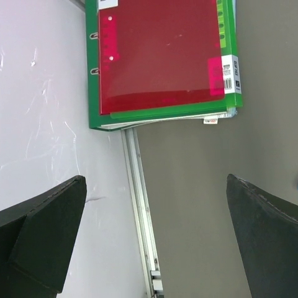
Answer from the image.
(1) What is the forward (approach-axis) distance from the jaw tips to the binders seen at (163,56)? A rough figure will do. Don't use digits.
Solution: thirty-six centimetres
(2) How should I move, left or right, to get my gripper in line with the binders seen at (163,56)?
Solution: right
